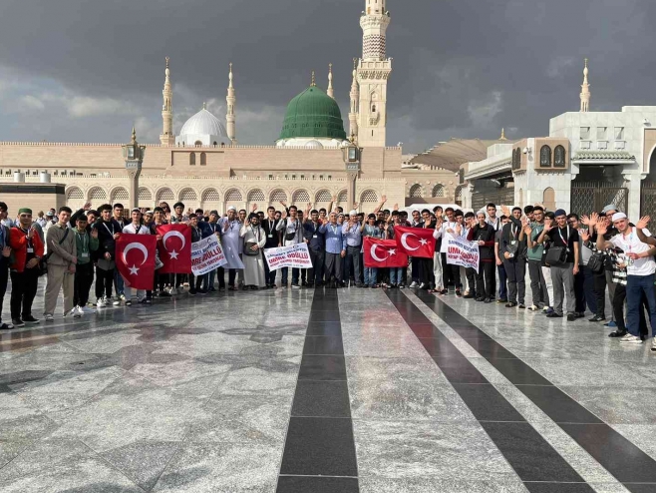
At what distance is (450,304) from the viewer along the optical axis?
8669 mm

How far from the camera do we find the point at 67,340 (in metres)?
5.77

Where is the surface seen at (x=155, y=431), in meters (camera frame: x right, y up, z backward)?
(-0.99, -1.06, -3.34)

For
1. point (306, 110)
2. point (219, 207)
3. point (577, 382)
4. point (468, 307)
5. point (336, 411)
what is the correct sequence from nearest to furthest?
point (336, 411) < point (577, 382) < point (468, 307) < point (219, 207) < point (306, 110)

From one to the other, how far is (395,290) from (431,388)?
5896 mm

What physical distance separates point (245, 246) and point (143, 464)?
745 cm

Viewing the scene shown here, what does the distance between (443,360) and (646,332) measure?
8.92ft

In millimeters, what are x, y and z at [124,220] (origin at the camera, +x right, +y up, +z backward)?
(-3064, 398, -8715)

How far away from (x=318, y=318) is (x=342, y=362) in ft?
7.21

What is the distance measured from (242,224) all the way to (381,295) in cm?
298

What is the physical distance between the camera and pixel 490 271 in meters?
9.11

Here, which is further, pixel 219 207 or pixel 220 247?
pixel 219 207

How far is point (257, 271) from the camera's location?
10.3m

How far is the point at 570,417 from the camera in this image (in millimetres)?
3746

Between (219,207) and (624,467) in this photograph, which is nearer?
(624,467)

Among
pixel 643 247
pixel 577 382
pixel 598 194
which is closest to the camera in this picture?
pixel 577 382

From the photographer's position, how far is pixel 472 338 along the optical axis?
6.19 m

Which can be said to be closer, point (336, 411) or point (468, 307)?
point (336, 411)

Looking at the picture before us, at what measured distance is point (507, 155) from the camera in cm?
2053

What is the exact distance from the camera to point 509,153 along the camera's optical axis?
2033cm

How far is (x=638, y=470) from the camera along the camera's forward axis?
9.75 ft

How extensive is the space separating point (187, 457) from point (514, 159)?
1792cm

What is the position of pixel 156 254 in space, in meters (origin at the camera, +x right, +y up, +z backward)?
(-2.56, -0.13, -8.67)
